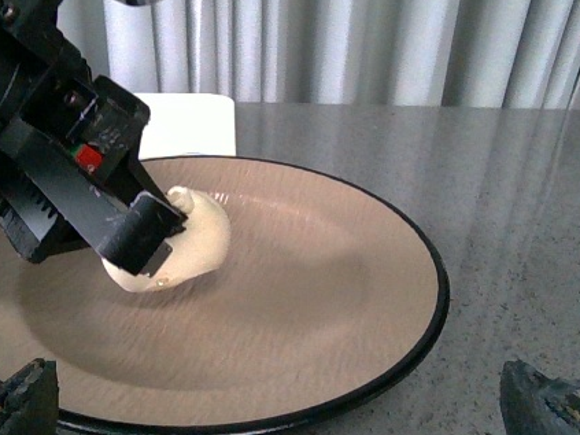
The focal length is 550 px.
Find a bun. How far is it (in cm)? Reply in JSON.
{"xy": [191, 240], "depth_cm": 23.0}
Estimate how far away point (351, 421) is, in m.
0.224
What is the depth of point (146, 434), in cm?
15.9
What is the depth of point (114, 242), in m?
0.171
